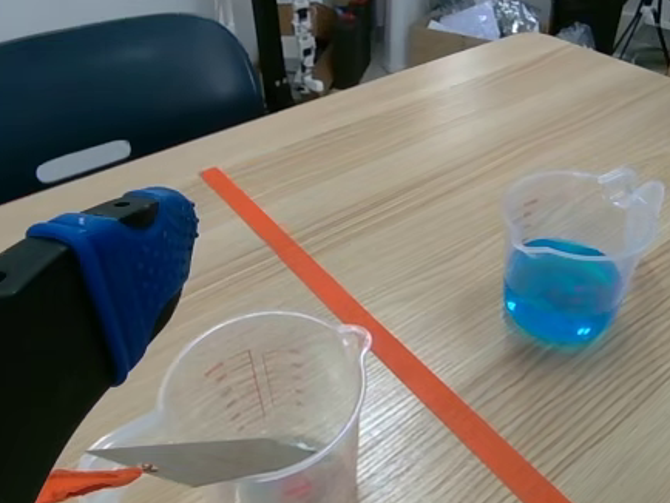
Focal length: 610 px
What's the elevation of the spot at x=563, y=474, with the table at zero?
0.0 centimetres

